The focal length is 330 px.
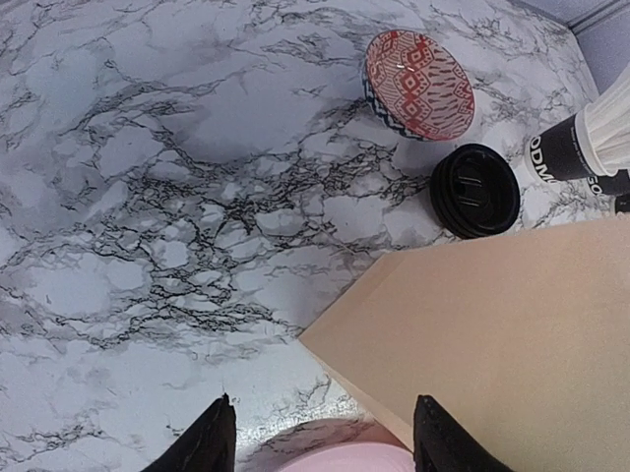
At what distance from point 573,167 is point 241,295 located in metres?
0.385

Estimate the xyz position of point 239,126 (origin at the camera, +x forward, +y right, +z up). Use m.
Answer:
(0.269, -0.070, 0.100)

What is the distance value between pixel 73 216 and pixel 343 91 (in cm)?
27.0

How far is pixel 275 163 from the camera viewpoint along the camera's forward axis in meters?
0.275

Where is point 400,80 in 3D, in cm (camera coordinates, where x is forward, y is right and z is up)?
(30.8, 8.1, 16.7)

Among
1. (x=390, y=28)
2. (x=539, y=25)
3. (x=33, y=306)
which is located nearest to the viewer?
(x=33, y=306)

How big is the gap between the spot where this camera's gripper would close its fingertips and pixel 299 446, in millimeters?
213

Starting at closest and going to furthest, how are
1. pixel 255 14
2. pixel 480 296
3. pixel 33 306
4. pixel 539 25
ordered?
pixel 480 296 < pixel 33 306 < pixel 255 14 < pixel 539 25

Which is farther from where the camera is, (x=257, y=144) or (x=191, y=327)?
(x=257, y=144)

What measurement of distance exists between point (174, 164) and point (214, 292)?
110mm

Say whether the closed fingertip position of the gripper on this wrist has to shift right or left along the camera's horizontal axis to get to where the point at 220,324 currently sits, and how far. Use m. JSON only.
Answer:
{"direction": "left", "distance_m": 0.081}

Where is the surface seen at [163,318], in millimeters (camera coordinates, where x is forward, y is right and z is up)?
(239, -125, -60)

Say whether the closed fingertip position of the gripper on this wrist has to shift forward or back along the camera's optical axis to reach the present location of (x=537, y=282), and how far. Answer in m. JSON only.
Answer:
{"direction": "forward", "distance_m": 0.023}

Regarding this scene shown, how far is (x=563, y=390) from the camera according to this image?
0.076m

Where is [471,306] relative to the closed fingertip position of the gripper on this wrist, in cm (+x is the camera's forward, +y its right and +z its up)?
(4.8, 6.8, 2.4)

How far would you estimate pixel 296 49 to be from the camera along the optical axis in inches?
11.44

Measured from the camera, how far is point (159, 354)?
0.235 m

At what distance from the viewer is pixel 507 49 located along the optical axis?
15.52 inches

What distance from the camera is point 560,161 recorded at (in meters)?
0.317

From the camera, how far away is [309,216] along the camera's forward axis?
280mm

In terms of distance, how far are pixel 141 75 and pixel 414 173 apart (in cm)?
27.8

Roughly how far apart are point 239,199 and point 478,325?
20.4cm

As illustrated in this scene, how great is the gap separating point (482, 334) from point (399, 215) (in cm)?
19.5

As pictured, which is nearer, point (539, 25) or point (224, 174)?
point (224, 174)

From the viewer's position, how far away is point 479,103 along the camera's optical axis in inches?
14.04

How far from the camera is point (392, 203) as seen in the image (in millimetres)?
305

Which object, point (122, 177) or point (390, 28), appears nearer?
point (122, 177)
